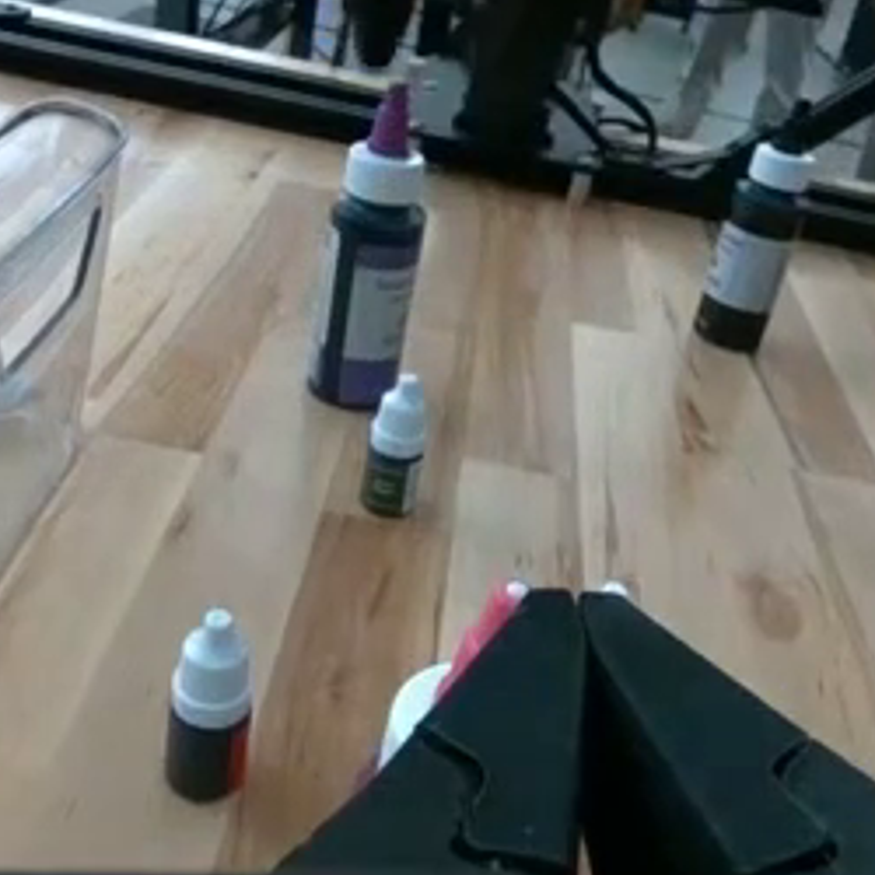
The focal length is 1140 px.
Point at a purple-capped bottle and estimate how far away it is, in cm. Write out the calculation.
Pixel: (376, 239)
Endpoints: (348, 407), (398, 86)
Span in pixels = sqrt((398 - 348)**2 + (407 - 86)**2) = 325 px
Physical span ~ 11.9 cm
Depth = focal length * physical span / span in pixels = 1140 * 11.9 / 325 = 41.7 cm
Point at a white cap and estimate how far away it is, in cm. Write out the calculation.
Pixel: (211, 687)
Endpoints: (211, 610), (211, 726)
Span in pixels = 726 - 610 = 116 px
Physical span ~ 2.6 cm
Depth = focal length * physical span / span in pixels = 1140 * 2.6 / 116 = 25.6 cm
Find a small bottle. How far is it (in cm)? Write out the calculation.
Pixel: (754, 239)
Endpoints: (722, 348), (783, 150)
Span in pixels = sqrt((783 - 722)**2 + (348 - 150)**2) = 207 px
Physical span ~ 9.6 cm
Depth = focal length * physical span / span in pixels = 1140 * 9.6 / 207 = 52.9 cm
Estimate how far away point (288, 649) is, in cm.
31.2
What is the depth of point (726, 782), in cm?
6.8
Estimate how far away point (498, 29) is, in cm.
34.2
